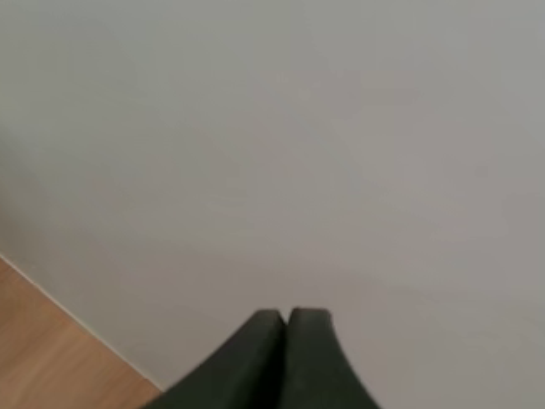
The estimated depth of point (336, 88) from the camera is 0.359 meters.
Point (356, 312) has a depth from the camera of 0.443 meters.
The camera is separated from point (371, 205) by 0.390 meters.
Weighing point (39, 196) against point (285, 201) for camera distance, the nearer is point (285, 201).
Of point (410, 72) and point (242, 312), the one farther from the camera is point (242, 312).
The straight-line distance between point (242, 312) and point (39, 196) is 0.203 meters.
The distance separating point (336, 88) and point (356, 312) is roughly 0.163 meters.
